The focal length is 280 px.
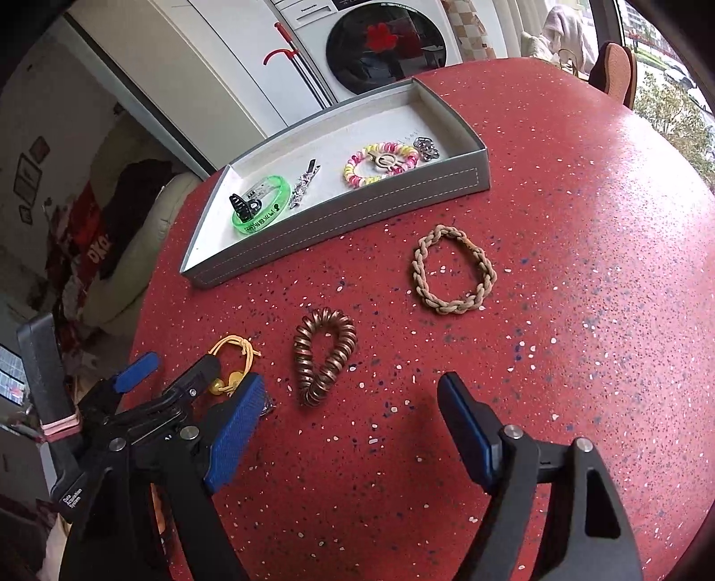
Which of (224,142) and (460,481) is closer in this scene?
(460,481)

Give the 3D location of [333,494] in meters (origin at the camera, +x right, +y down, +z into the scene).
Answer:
(-0.009, 0.106, 0.127)

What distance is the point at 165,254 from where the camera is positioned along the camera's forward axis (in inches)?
15.69

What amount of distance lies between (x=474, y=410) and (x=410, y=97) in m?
0.355

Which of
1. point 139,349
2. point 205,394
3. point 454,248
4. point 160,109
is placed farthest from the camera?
point 160,109

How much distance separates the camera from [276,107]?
98.6 centimetres

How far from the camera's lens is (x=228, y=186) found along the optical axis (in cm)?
33.8

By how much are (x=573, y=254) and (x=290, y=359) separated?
197 millimetres

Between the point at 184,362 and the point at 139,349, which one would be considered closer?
the point at 184,362

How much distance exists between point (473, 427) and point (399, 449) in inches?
2.47

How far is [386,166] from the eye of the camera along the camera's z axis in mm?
216

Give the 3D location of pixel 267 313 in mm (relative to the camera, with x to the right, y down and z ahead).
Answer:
(-65, 7, 210)

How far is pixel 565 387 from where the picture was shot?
0.102 metres

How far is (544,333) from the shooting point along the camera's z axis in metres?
0.119

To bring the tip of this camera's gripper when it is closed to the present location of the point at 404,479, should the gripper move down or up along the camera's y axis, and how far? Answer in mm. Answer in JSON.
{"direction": "down", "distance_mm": 52}

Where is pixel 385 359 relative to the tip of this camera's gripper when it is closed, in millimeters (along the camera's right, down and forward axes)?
(19, -6, 24)

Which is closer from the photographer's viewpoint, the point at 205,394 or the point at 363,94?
the point at 205,394

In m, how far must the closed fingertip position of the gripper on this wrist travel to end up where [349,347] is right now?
0.029

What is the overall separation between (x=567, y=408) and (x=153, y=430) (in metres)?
0.221

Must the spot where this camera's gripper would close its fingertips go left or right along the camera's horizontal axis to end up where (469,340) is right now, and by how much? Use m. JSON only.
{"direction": "right", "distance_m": 0.063}

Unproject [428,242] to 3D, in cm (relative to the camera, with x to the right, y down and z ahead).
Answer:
(5.0, -4.0, 16.8)

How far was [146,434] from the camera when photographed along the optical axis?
0.112 meters

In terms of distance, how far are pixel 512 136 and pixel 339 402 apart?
26.7 centimetres

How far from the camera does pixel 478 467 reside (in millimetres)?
65

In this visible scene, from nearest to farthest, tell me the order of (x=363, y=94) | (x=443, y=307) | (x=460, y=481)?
(x=460, y=481), (x=443, y=307), (x=363, y=94)

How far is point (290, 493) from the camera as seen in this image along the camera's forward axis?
136mm

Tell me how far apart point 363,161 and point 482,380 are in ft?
0.724
